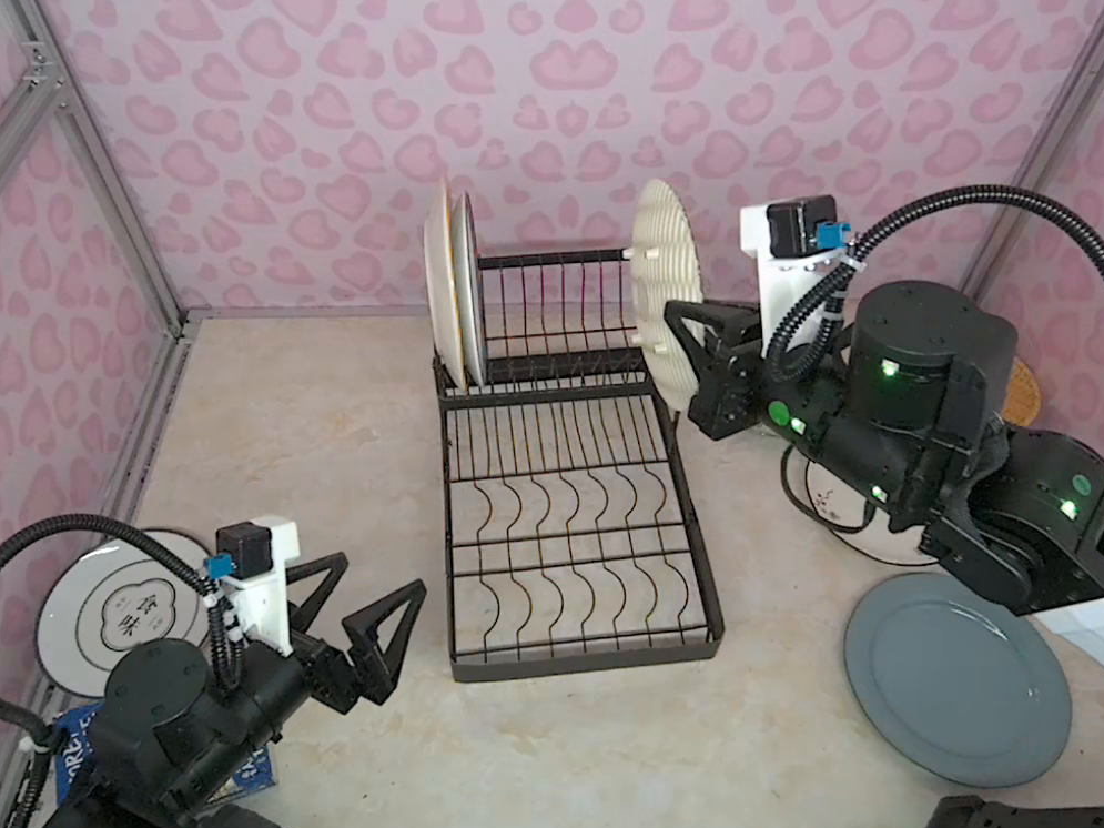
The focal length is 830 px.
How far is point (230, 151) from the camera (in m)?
1.058
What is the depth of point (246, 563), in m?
0.549
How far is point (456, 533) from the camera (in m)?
0.970
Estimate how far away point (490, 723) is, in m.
0.860
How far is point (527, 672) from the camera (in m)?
0.862
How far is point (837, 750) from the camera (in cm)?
83.9
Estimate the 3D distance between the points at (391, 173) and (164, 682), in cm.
75.4
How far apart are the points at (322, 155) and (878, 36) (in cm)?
68.3
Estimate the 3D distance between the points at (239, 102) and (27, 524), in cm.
68.8
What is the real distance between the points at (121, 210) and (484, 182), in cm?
47.8
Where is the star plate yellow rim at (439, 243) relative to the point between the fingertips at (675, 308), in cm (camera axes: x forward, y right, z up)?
14.2, -18.0, 6.9
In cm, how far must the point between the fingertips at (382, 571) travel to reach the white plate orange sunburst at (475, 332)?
33.7
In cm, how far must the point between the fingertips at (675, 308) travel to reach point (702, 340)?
3.1
